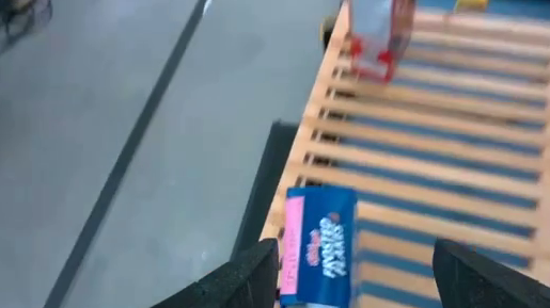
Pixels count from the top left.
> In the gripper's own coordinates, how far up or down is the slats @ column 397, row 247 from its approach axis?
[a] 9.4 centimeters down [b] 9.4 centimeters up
a
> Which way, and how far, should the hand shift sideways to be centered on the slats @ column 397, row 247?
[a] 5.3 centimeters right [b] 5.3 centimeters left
a
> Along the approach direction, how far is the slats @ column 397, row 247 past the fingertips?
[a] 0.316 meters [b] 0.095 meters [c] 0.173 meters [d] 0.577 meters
c
